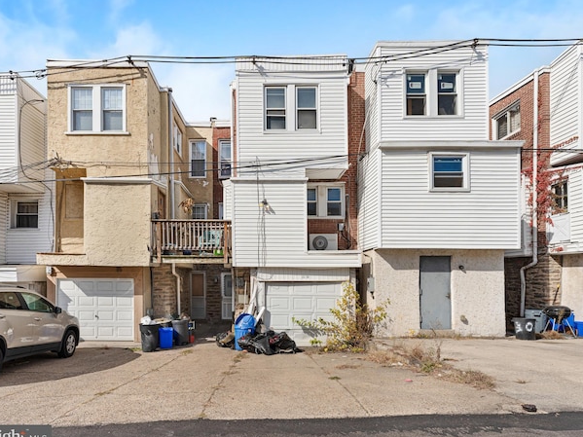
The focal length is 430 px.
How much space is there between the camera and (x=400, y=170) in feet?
42.0

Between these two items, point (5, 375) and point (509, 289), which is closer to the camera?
point (5, 375)

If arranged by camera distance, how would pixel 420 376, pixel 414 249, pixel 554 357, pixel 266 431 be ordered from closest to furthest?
1. pixel 266 431
2. pixel 420 376
3. pixel 554 357
4. pixel 414 249

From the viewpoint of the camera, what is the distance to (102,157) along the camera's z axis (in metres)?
14.0

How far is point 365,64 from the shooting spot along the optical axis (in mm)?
14536

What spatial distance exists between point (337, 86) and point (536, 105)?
7.58 metres

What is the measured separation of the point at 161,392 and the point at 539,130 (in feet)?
49.4

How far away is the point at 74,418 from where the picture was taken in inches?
236

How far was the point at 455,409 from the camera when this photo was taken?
20.5ft

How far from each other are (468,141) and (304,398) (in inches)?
359

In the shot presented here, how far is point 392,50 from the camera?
43.1 ft

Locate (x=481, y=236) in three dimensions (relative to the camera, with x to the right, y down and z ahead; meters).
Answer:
(5.54, 0.51, 12.69)

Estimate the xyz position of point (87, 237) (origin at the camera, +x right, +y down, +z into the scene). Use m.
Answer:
(-6.31, 0.60, 13.31)

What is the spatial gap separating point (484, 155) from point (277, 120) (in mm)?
6324

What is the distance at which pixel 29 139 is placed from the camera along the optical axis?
48.1ft

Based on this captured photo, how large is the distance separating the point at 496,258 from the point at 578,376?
525cm

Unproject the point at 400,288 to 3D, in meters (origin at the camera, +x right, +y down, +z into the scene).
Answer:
(3.22, 2.07, 12.85)

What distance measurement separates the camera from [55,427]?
5.64 meters

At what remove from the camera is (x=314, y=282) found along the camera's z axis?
43.8ft

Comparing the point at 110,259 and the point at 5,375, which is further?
the point at 110,259

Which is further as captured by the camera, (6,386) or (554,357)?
(554,357)

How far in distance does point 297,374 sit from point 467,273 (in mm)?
6733

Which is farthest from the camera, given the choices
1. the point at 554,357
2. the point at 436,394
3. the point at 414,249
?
the point at 414,249
